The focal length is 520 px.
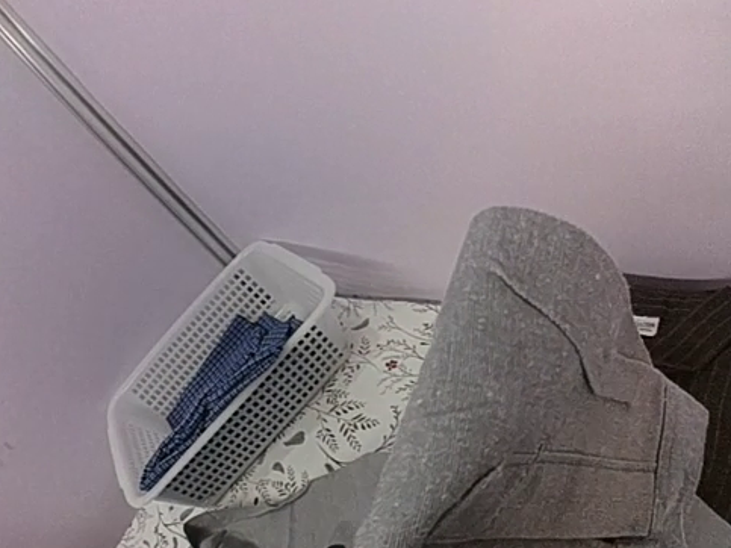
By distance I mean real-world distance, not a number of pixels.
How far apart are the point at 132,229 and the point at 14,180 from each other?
19.4 centimetres

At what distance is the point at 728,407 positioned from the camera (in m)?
0.26

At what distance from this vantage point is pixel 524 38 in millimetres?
298

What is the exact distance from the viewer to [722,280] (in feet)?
1.16

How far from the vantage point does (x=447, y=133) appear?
40.1cm

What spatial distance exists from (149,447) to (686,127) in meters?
0.69

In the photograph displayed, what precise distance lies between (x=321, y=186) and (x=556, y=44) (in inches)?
12.39

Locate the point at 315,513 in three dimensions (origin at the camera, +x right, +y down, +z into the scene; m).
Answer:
(-0.050, 0.243, 0.484)

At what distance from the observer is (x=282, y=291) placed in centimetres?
76.0

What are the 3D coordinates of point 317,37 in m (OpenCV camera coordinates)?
(-0.037, -0.188, 0.380)

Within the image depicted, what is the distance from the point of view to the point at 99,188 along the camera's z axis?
0.67m

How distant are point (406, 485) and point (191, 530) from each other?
0.55m

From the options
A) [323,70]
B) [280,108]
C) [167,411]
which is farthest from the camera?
[167,411]

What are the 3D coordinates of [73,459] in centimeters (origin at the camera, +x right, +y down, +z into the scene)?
(-42.6, 26.7, 63.6)

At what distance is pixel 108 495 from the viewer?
26.46 inches

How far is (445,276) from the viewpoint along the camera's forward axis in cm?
57.3

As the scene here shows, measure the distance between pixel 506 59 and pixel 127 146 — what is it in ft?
1.85

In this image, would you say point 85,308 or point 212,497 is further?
point 85,308

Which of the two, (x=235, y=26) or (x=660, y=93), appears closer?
(x=660, y=93)

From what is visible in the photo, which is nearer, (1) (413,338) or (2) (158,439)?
(1) (413,338)

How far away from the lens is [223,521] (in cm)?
53.5

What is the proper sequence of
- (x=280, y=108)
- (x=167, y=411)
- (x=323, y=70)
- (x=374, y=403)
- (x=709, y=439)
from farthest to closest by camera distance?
(x=167, y=411), (x=374, y=403), (x=280, y=108), (x=323, y=70), (x=709, y=439)

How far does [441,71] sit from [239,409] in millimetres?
387
